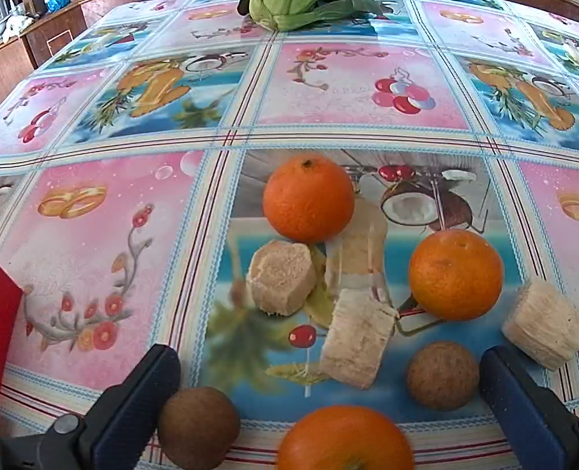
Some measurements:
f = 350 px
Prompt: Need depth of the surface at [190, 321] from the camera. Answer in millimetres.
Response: 123 mm or so.

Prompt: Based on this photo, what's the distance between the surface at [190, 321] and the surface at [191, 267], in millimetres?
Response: 24 mm

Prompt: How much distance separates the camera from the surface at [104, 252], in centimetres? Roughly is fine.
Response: That's 15 cm.

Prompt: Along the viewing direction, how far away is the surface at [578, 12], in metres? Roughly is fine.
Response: About 0.75 m.

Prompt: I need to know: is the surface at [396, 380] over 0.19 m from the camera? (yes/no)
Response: No.

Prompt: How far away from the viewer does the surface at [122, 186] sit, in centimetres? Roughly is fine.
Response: Roughly 17 cm from the viewpoint.

